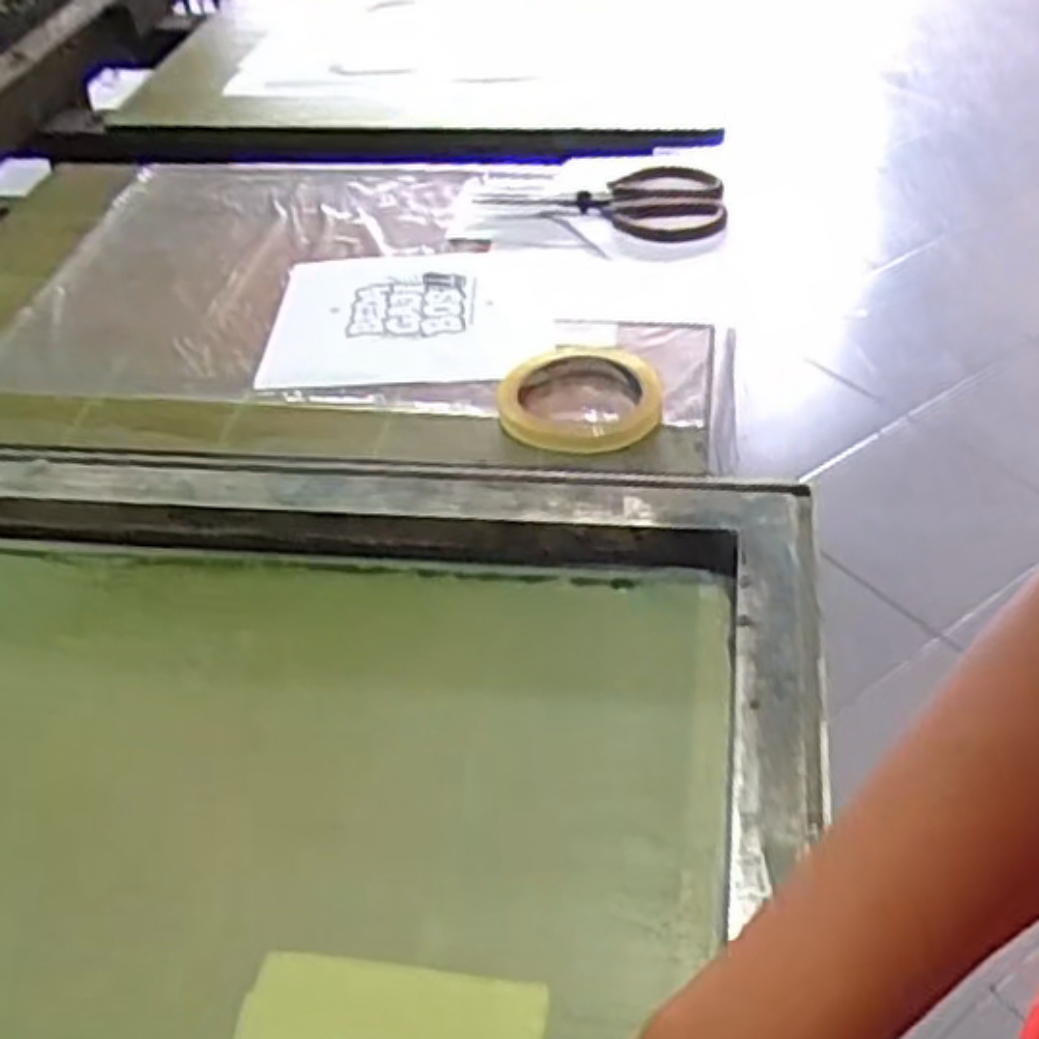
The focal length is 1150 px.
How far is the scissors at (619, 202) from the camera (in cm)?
91.1
